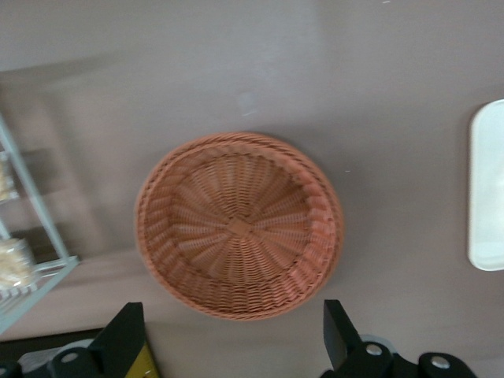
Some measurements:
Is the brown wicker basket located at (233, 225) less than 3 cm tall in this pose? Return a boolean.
False
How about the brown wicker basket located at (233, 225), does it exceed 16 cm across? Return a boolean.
True
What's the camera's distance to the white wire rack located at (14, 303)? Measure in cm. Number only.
47.4
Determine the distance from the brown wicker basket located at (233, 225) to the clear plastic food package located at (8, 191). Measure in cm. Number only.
34.4
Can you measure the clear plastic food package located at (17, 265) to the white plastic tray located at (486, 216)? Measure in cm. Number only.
72.2
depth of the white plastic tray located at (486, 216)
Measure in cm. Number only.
46.2
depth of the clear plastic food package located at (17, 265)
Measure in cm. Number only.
46.9
